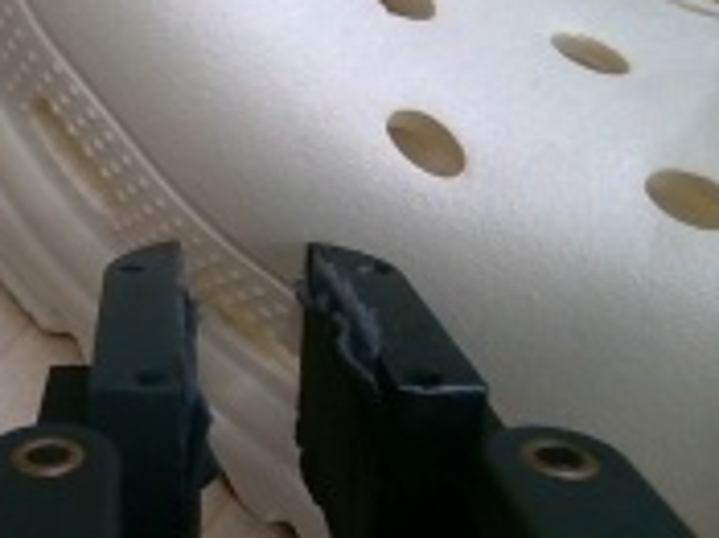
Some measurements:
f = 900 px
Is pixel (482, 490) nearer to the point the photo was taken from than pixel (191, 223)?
yes
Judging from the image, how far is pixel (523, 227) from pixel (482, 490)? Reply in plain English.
It's about 0.034m.
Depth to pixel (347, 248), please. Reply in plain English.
Around 0.102m.
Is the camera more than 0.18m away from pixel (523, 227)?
no
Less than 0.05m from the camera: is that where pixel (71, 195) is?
no
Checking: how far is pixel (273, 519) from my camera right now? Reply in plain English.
Pixel (273, 519) sits about 0.143m away.
